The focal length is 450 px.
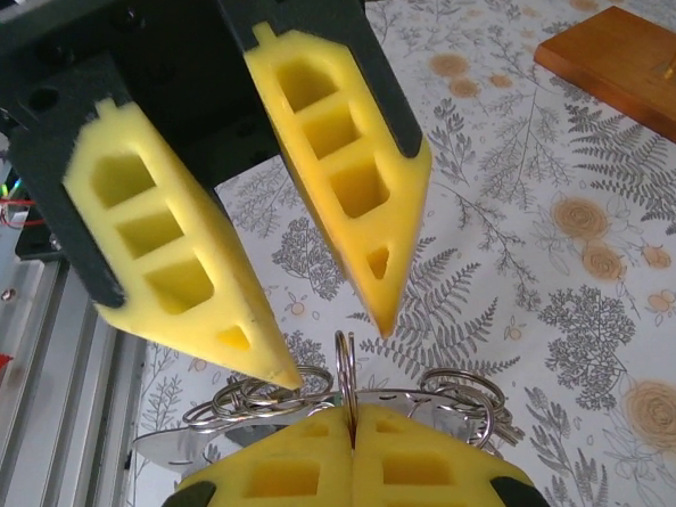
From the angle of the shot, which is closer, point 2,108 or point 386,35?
point 2,108

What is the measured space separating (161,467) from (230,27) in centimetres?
24.3

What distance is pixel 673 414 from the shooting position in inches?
9.86

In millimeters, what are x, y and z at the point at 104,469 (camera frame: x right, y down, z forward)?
(-137, 127, 259)

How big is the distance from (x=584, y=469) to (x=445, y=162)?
0.799 ft

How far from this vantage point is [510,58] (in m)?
0.456

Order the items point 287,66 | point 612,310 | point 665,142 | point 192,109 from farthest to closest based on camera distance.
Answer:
point 665,142 > point 612,310 > point 192,109 > point 287,66

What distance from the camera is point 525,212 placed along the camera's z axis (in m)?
0.341

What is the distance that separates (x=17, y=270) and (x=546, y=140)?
440mm

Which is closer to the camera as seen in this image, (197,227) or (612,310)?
(197,227)

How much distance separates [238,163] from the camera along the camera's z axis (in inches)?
5.57

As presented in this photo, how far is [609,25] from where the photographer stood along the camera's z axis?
0.449 meters

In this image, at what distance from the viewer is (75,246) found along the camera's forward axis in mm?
85

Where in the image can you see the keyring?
(345, 358)

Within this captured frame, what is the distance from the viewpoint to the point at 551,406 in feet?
0.844

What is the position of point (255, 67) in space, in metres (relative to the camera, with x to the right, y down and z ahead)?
(-0.017, -0.037, 0.090)

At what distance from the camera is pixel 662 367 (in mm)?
266

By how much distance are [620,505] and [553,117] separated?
1.028 feet
